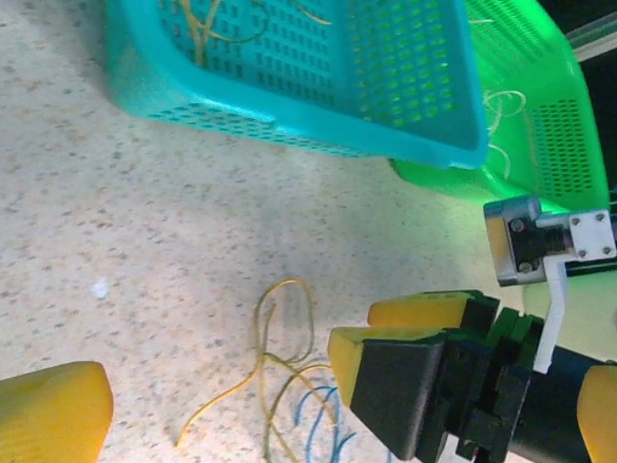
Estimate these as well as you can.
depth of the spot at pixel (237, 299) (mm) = 291
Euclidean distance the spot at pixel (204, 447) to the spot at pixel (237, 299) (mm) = 82
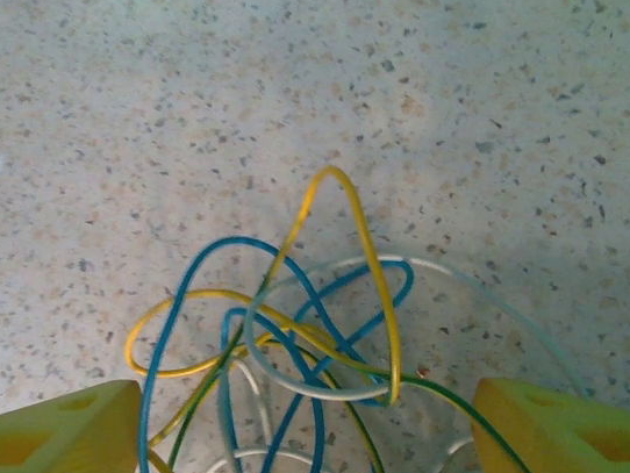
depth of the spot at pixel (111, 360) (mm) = 144
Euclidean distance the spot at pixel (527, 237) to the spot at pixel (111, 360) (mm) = 128
